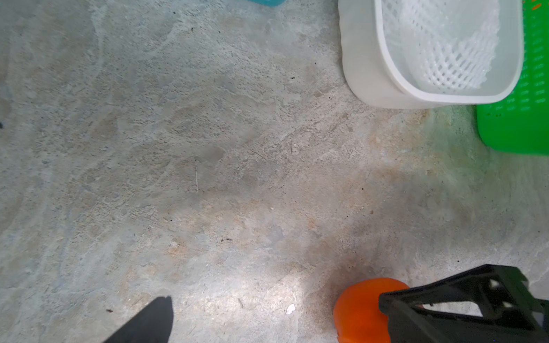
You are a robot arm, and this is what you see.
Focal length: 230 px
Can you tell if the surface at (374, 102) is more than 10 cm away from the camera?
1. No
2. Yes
2. Yes
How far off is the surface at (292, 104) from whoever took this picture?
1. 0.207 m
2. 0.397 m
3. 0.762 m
1. 0.207 m
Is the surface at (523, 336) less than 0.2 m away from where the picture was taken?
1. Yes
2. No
1. Yes
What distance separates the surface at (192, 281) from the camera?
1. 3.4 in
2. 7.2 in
2. 7.2 in
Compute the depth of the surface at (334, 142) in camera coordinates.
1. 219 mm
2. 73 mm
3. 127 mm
1. 219 mm
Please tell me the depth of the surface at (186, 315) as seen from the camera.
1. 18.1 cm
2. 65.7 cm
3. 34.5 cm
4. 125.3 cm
1. 18.1 cm
